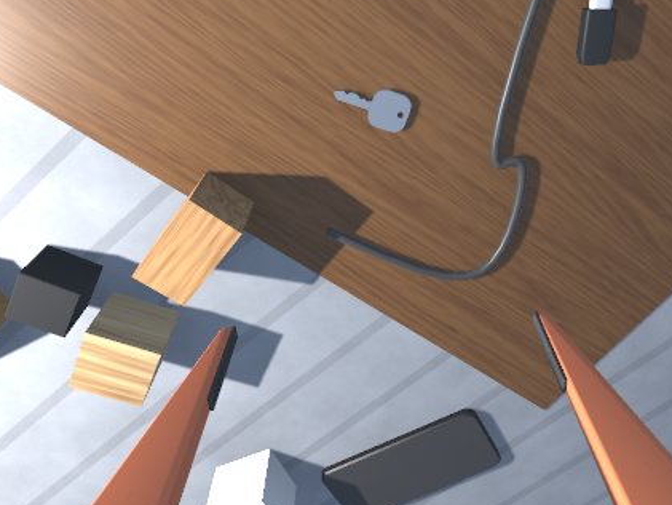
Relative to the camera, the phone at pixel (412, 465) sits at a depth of 49.6 centimeters.
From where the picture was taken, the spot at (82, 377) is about 40.0 centimeters away.
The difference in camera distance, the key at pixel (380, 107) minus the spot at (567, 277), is -6.1 centimeters.
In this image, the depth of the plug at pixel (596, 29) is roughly 31.5 centimeters.
